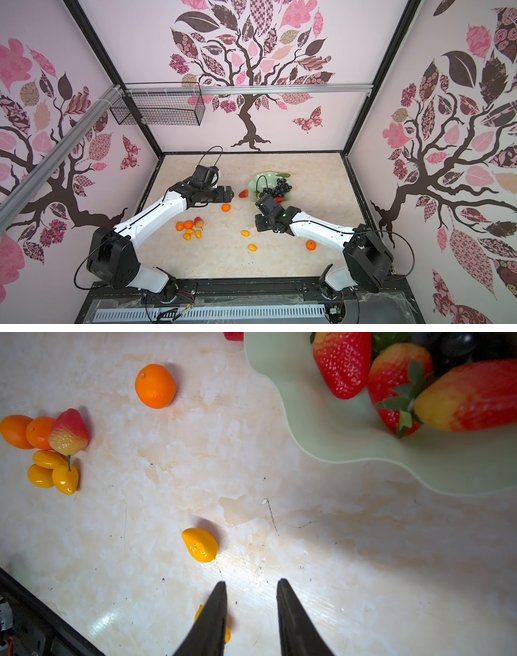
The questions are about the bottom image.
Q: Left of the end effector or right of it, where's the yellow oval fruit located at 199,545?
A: left
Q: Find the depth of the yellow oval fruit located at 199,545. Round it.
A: approximately 17 centimetres
